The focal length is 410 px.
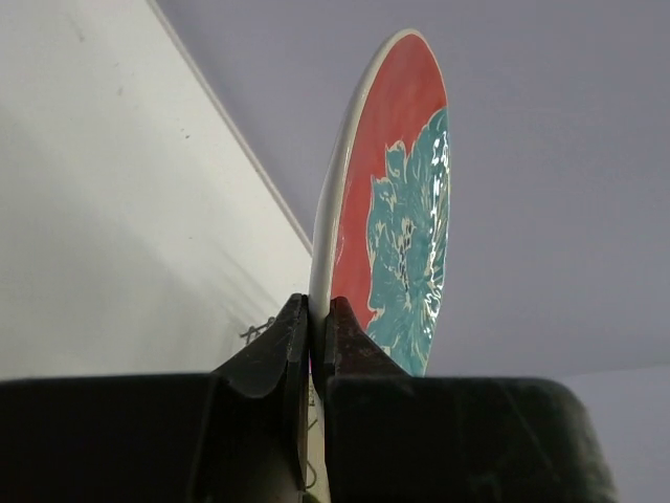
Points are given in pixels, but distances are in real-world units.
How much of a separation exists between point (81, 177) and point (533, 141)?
1.827ft

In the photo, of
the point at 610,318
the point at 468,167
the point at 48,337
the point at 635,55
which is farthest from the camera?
the point at 610,318

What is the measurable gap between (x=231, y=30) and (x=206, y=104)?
97 millimetres

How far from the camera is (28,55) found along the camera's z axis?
30.4cm

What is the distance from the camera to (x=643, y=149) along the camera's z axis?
1.866 feet

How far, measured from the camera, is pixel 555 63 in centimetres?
50.2

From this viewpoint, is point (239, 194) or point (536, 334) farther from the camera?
point (536, 334)

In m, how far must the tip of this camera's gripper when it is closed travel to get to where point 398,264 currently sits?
0.08

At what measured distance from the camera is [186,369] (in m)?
0.38

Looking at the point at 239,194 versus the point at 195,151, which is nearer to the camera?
the point at 195,151

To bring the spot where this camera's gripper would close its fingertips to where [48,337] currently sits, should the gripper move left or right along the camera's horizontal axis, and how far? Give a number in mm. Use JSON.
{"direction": "left", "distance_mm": 188}

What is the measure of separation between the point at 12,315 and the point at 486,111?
1.834ft

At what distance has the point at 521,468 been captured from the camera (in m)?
0.03

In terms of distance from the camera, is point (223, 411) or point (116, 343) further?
point (116, 343)

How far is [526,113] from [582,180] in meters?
0.15

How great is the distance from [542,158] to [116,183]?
21.89 inches

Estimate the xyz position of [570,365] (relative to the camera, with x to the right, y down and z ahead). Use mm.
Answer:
(550, 255, 963)

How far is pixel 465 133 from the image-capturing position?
583 millimetres

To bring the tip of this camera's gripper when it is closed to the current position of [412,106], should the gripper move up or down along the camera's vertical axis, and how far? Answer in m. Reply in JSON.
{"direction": "up", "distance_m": 0.085}

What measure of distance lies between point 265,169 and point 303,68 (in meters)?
0.17

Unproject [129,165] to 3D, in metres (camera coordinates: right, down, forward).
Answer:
(-0.192, -0.085, 0.373)

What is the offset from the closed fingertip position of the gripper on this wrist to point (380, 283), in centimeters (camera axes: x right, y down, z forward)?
(2.8, -0.3, 6.1)

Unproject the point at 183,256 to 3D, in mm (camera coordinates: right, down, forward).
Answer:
(-157, -1, 415)

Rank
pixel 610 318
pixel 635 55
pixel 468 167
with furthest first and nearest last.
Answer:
pixel 610 318 → pixel 468 167 → pixel 635 55

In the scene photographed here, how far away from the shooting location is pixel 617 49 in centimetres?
48.4

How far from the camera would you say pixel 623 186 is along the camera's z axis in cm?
61.3

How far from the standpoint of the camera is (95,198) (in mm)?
331
